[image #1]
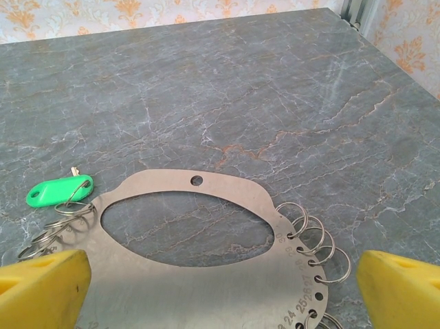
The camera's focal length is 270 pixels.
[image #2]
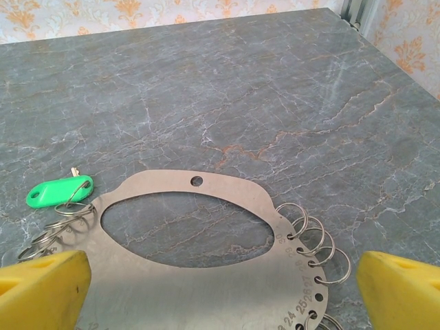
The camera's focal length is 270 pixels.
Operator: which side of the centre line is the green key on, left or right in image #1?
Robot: Left.
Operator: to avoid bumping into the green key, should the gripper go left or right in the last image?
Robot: Right.
